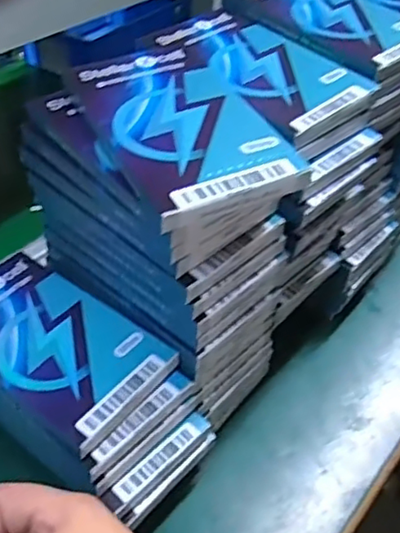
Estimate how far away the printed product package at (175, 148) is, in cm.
30.8
